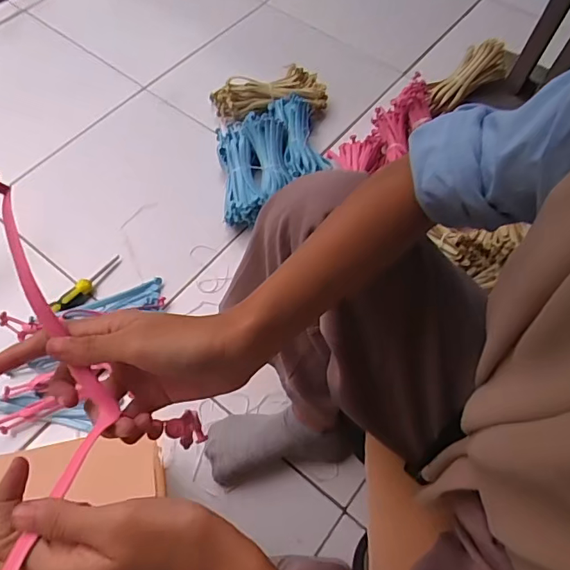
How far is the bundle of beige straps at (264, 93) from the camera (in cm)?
96.0
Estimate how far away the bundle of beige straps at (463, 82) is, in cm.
94.1
